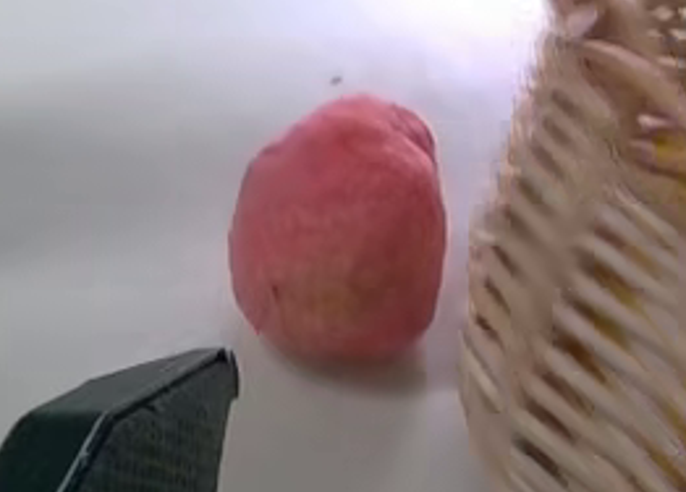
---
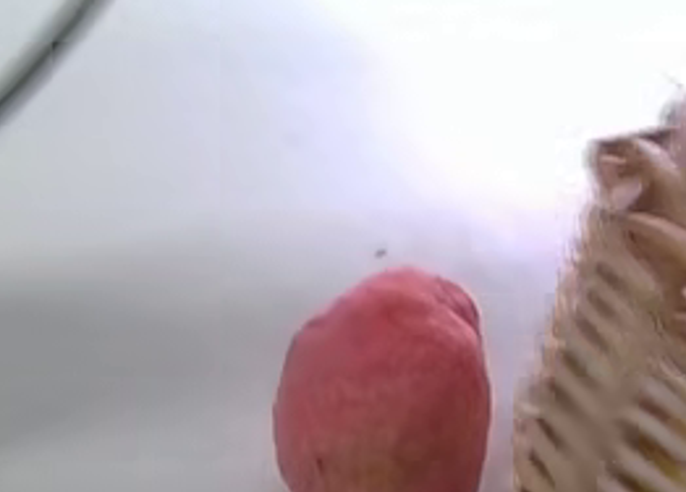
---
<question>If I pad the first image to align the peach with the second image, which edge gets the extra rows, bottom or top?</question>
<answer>top</answer>
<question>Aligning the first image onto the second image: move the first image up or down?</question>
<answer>down</answer>
